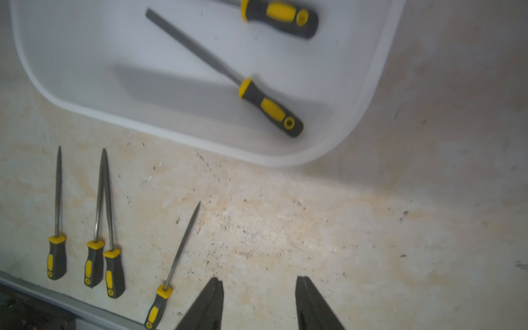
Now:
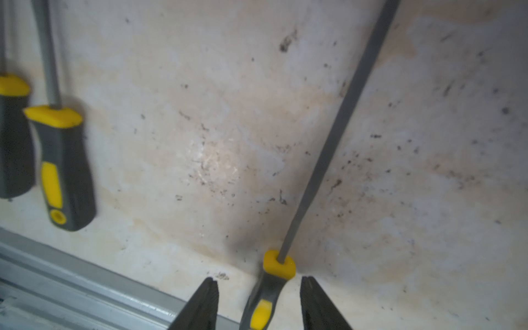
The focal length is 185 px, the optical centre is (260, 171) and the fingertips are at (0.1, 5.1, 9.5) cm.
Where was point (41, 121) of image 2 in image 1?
[107, 256]
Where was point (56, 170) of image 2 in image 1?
[111, 273]
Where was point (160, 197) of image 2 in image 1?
[148, 277]
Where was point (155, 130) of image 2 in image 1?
[144, 251]
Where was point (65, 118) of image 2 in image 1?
[115, 253]
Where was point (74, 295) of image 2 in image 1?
out of view
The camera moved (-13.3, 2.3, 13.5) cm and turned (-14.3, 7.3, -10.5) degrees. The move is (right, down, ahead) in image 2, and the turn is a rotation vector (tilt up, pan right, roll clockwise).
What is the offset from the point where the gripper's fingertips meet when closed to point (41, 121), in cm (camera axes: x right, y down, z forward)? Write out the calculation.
Match in image 1: (107, 256)
Lens distortion: small, but non-square pixels can throw off triangulation
Estimated depth ≈ 7.7 cm
Right of the camera = (x - centre x) × depth / focal length = (41 - 260) × 7.7 / 185 = -9.1 cm
Down from the camera = (y - centre y) × depth / focal length = (121 - 171) × 7.7 / 185 = -2.1 cm
Offset = (right, down, depth) - fingertips = (-9.1, -2.1, 7.7) - (0.1, 5.1, 9.5) = (-9.2, -7.2, -1.8) cm
Would closing now pinch that exact spot? no
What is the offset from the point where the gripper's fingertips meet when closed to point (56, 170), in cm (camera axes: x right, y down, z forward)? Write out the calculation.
Match in image 1: (111, 273)
Lens distortion: small, but non-square pixels can throw off triangulation
Estimated depth ≈ 8.5 cm
Right of the camera = (x - centre x) × depth / focal length = (56 - 260) × 8.5 / 185 = -9.4 cm
Down from the camera = (y - centre y) × depth / focal length = (170 - 171) × 8.5 / 185 = 0.0 cm
Offset = (right, down, depth) - fingertips = (-9.4, 0.0, 8.5) - (0.1, 5.1, 9.5) = (-9.5, -5.1, -1.0) cm
Would closing now pinch that exact spot? no
